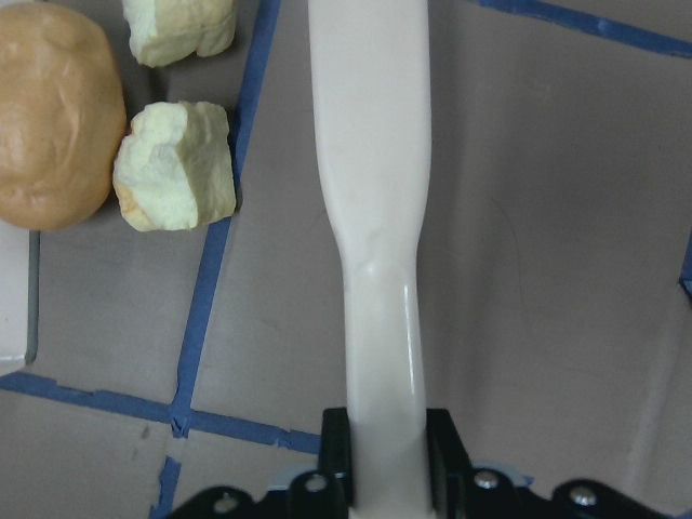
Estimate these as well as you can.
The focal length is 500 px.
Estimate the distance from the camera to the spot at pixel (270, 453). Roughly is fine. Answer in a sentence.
The depth is 26 centimeters.
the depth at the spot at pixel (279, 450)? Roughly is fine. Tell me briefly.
26 centimeters.
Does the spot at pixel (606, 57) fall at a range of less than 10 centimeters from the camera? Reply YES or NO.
NO
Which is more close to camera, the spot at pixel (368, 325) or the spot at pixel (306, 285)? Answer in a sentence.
The nearer one is the spot at pixel (368, 325).
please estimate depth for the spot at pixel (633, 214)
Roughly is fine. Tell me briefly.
26 centimeters.
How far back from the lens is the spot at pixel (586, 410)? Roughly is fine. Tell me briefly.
About 26 centimeters.
